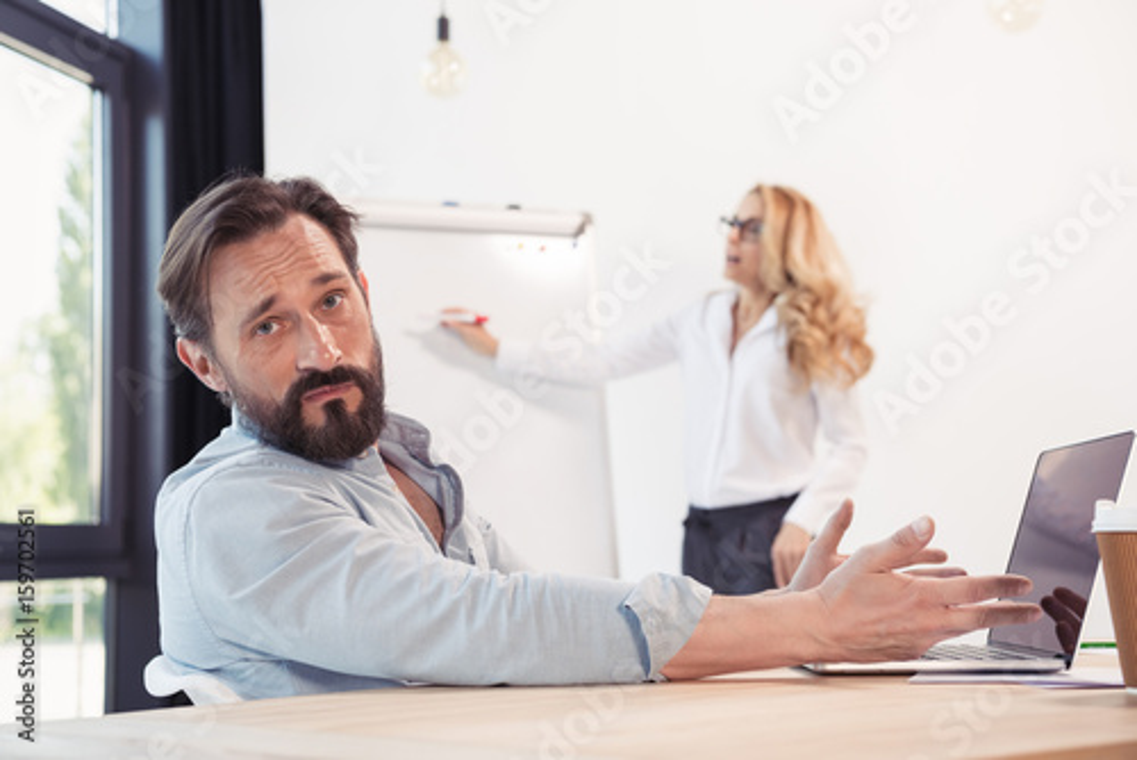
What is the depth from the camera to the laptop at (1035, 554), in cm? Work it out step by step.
Opposite edges: (862, 675), (1133, 432)
True size parallel to the image plane ≈ 39.6 cm
Size in the image = sqrt((1133 - 862)^2 + (675 - 432)^2) = 364 px
Focal length ≈ 1180 px
Distance from the camera = focal length * true size / size in the image = 1180 * 39.6 / 364 = 128.4 cm
